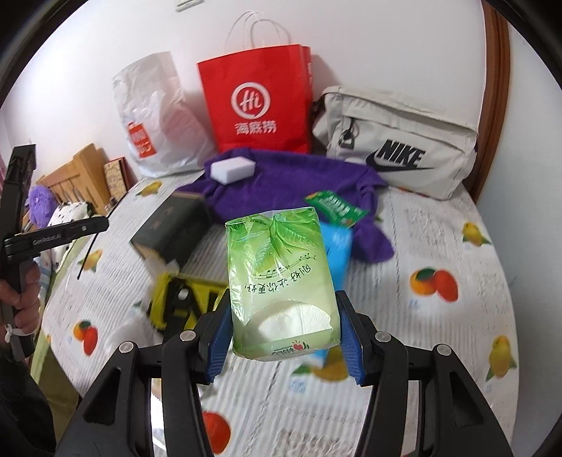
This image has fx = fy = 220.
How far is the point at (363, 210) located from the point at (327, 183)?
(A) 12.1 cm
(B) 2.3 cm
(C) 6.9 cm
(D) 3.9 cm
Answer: A
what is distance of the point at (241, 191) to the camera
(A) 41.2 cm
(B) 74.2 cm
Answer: A
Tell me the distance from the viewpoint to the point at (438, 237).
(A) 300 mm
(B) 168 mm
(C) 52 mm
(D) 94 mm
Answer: A
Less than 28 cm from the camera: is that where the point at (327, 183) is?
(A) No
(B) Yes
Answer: A
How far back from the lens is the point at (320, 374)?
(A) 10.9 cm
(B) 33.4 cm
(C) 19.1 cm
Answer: C
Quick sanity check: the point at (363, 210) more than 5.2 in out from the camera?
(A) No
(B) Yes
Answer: B
